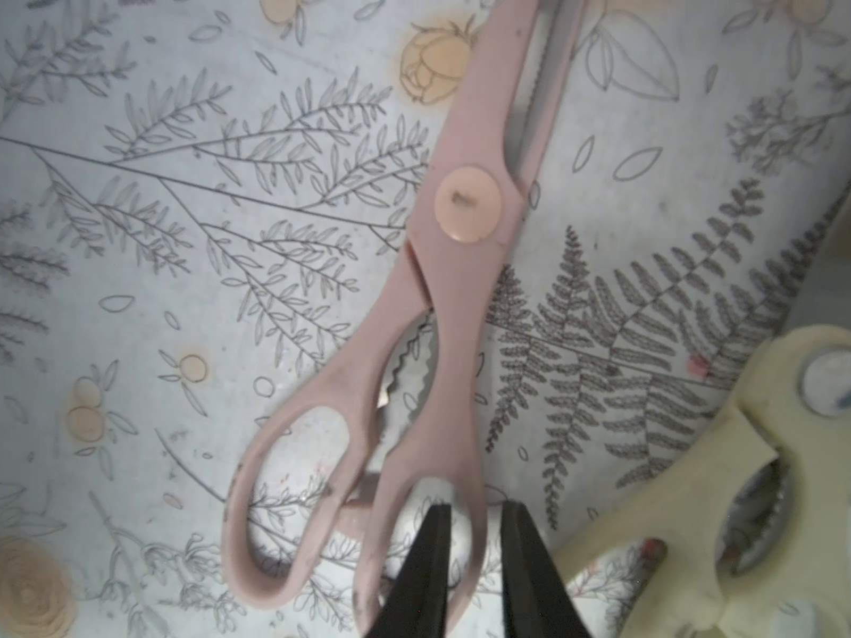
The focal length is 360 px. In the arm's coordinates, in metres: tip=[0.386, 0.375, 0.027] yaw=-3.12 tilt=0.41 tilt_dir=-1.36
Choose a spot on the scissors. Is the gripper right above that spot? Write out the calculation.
Scissors: pixel (478, 180)
Spot straight below the gripper: (478, 512)
Error right in the image ≈ 0.000 m
Error up in the image ≈ 0.083 m
Image right, in the arm's axes = (cos(yaw), sin(yaw)) = (cos(-3.12), sin(-3.12)) = (-1.000, -0.022)
Image up, in the arm's axes = (-sin(yaw), cos(yaw)) = (0.022, -1.000)
Move = error right × image right + error up × image up = 0.000 × (-1.000, -0.022) + 0.083 × (0.022, -1.000) = (0.002, -0.083) m
New position = tip + move = (0.386, 0.375) + (0.002, -0.083) = (0.388, 0.292) m
Distance to move = √(0.002² + (-0.083)²) = 0.083 m
Lined up (within 0.02 m)? 0.083 ≥ 0.02, so no
